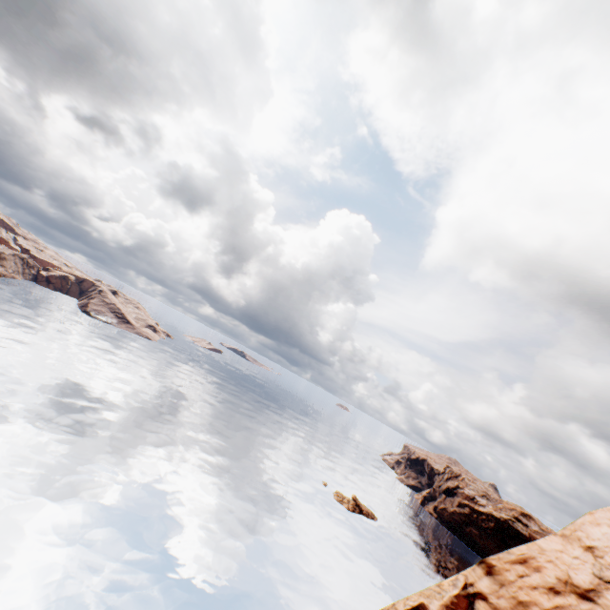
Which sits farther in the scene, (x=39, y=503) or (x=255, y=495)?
(x=255, y=495)

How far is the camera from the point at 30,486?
95.3ft

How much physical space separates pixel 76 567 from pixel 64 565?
90cm

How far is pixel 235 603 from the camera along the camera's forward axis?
28.3 m

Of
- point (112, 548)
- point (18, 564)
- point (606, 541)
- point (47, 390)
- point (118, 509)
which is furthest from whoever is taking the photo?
point (47, 390)

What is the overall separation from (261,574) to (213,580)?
6.44 metres

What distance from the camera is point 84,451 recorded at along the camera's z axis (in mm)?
37969

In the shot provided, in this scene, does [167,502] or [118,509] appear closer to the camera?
[118,509]

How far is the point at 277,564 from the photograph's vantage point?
3634cm

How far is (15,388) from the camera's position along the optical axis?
43.6 m

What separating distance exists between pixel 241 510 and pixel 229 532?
238 inches

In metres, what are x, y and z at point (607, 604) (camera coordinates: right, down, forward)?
(30.54, 30.25, 30.78)

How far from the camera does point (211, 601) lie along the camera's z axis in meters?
27.1

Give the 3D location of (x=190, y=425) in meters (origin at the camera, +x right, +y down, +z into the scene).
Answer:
(-23.82, 25.00, 63.25)

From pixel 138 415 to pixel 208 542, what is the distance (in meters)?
29.9

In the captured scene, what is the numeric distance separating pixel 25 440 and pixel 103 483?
33.2ft

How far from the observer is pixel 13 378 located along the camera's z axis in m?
45.7

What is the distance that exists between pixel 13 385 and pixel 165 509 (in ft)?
97.5

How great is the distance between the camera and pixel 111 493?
33625mm

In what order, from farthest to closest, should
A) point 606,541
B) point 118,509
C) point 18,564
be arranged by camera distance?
point 606,541 → point 118,509 → point 18,564

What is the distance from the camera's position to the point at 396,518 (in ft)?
244

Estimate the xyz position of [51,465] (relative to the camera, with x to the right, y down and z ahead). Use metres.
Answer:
(-27.38, 17.38, 33.00)

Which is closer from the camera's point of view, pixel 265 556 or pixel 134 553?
pixel 134 553
